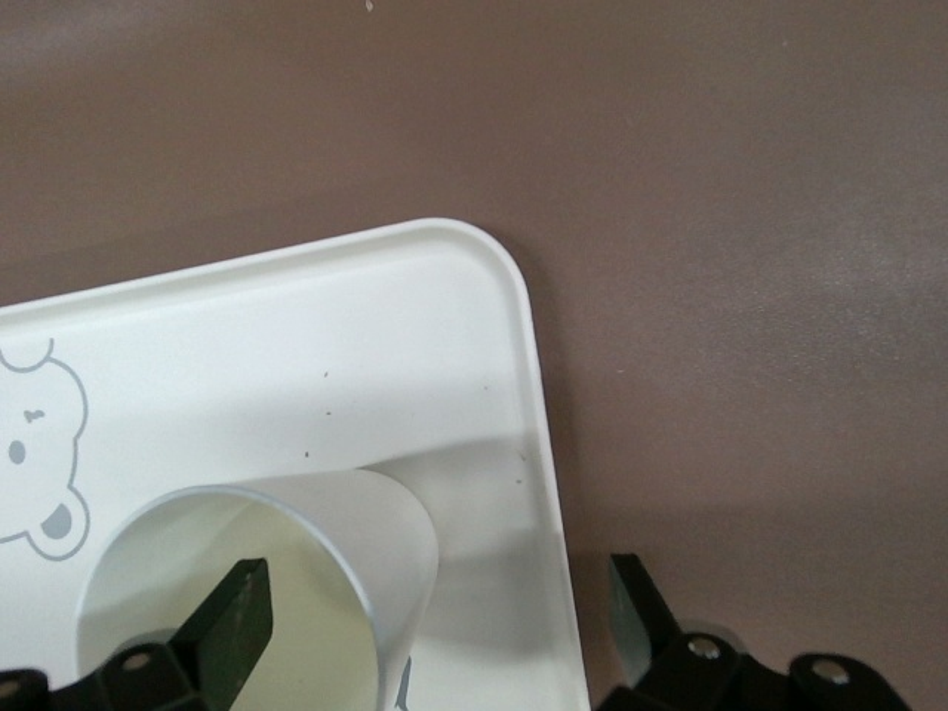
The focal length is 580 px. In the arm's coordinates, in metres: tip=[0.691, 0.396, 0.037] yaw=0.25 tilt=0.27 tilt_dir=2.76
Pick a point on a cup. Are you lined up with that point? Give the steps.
Cup: at (347, 541)
Going straight down, the gripper lands at: (439, 566)
Gap right in the image ≈ -0.012 m
Gap up in the image ≈ 0.017 m
Image right, in the arm's axes = (cos(yaw), sin(yaw)) = (cos(0.25), sin(0.25)) = (0.969, 0.247)
Image up, in the arm's axes = (-sin(yaw), cos(yaw)) = (-0.247, 0.969)
Move = gap right × image right + gap up × image up = -0.012 × (0.969, 0.247) + 0.017 × (-0.247, 0.969) = (-0.016, 0.014) m
Target = tip + move = (0.691, 0.396) + (-0.016, 0.014) = (0.675, 0.410) m
Length of the move = √((-0.016)² + 0.014²) = 0.021 m
Lined up (within 0.02 m)? 0.021 ≥ 0.02, so no
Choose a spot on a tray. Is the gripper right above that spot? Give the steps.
Tray: at (376, 348)
Going straight down, the gripper lands at: (439, 566)
Gap right in the image ≈ -0.032 m
Gap up in the image ≈ 0.066 m
Image right, in the arm's axes = (cos(yaw), sin(yaw)) = (cos(0.25), sin(0.25)) = (0.969, 0.247)
Image up, in the arm's axes = (-sin(yaw), cos(yaw)) = (-0.247, 0.969)
Move = gap right × image right + gap up × image up = -0.032 × (0.969, 0.247) + 0.066 × (-0.247, 0.969) = (-0.047, 0.056) m
Target = tip + move = (0.691, 0.396) + (-0.047, 0.056) = (0.644, 0.452) m
Length of the move = √((-0.047)² + 0.056²) = 0.073 m
Lined up (within 0.02 m)? 0.073 ≥ 0.02, so no
